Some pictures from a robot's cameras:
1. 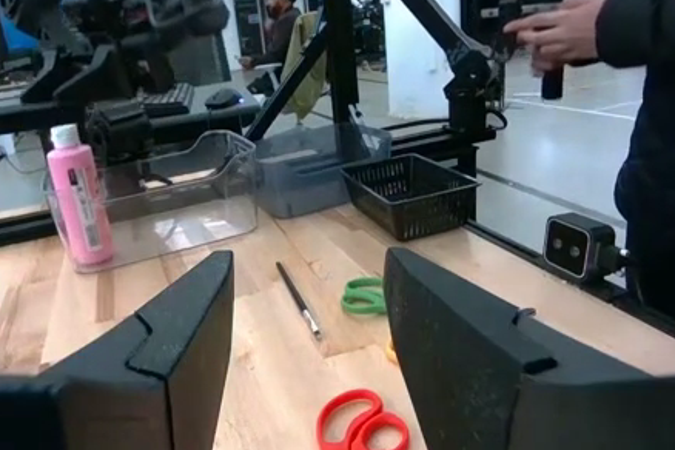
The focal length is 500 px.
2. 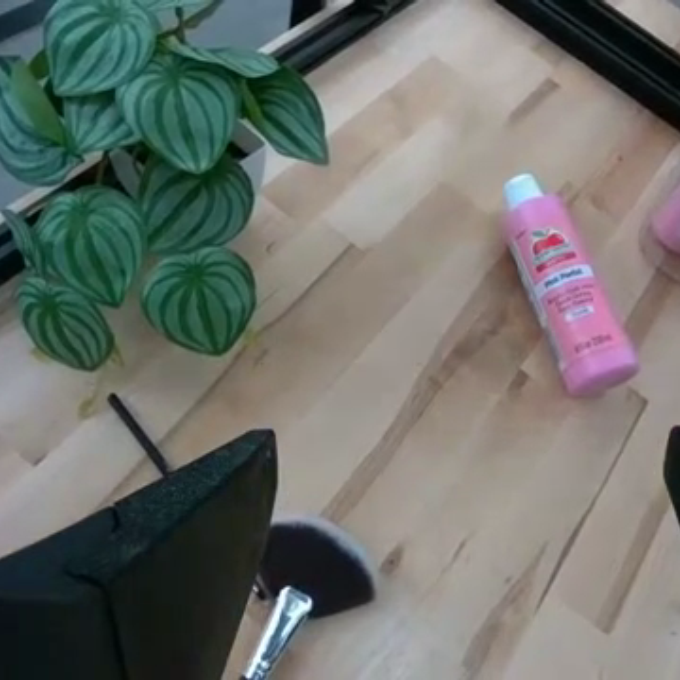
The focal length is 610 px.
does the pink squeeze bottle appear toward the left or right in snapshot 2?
right
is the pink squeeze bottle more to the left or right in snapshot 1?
left
